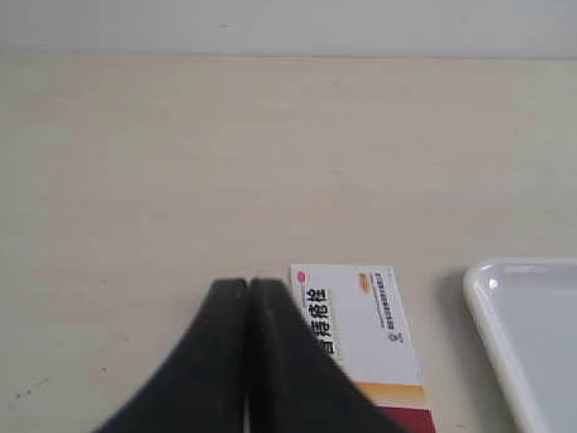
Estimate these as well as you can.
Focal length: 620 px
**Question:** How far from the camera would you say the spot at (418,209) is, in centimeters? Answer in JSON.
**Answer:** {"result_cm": 44.9}

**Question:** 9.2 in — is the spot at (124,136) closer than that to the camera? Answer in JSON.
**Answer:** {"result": false}

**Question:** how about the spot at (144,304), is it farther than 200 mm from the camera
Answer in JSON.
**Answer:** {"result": true}

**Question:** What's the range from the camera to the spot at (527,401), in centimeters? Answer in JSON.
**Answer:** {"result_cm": 32.6}

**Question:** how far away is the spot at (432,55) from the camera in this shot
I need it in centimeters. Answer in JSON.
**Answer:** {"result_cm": 65.1}

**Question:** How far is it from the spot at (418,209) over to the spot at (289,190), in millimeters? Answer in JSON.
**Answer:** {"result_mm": 92}

